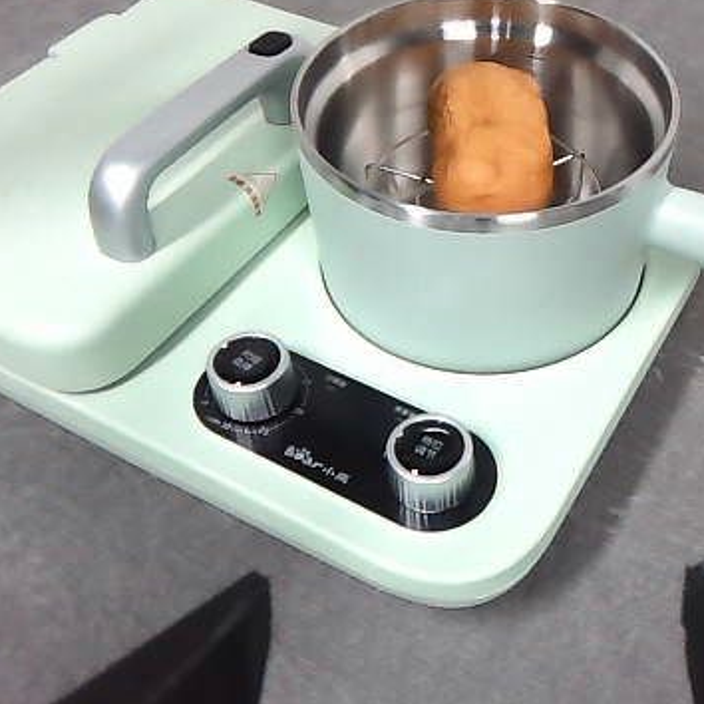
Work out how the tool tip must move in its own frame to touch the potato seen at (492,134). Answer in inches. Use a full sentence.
My fingers reach the potato seen at (492,134) once I move 0.2 in to the right, 1.4 in up and 10.4 in forward.
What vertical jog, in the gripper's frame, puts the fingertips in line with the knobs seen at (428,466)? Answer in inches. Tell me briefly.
The gripper should go 3.0 in down.
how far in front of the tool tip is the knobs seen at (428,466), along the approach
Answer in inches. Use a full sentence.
The gripper's remaining advance to be level with the knobs seen at (428,466) is 7.7 in.
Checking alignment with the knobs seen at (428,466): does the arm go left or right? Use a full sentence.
Relative to my fingers, the knobs seen at (428,466) are on my left.
